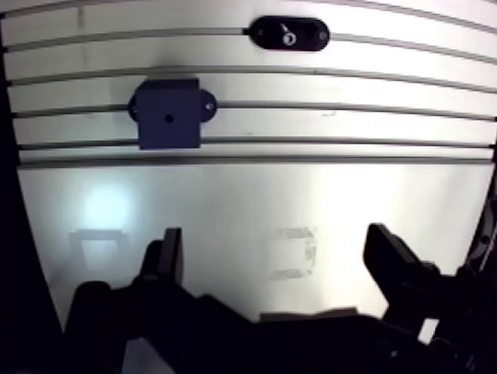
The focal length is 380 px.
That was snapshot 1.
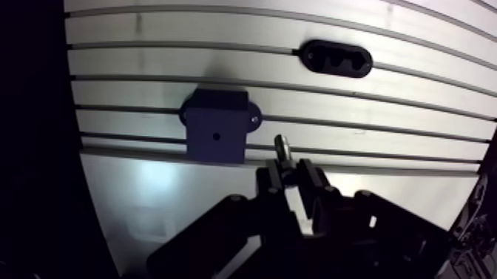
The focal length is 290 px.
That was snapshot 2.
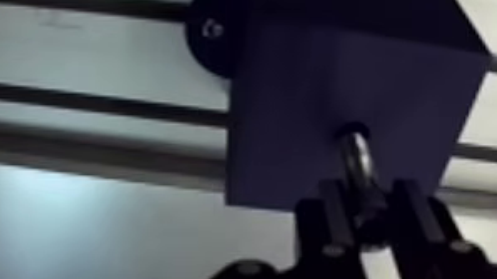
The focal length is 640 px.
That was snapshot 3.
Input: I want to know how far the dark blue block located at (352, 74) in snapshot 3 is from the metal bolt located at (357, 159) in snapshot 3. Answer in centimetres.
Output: Roughly 2.6 centimetres in a straight line.
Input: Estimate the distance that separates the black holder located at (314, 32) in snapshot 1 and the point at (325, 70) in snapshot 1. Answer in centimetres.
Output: 6.5 centimetres
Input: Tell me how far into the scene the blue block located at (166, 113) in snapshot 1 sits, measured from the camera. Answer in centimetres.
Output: Looks like 42.9 centimetres.
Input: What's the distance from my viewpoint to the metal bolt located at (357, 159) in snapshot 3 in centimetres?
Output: 19.2 centimetres, roughly.
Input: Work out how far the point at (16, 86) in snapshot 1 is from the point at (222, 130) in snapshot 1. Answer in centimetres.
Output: That's roughly 30.4 centimetres.
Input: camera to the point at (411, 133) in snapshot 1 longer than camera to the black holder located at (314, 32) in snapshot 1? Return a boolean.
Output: True
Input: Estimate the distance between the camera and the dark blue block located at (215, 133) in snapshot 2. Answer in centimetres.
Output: 35.2 centimetres or so.
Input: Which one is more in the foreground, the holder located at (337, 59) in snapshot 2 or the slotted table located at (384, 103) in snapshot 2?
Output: The holder is nearer the lens.
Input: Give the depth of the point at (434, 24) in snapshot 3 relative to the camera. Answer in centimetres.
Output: Its depth is about 20.0 centimetres.
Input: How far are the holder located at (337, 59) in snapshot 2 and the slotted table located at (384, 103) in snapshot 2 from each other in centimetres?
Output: 12.6 centimetres or so.
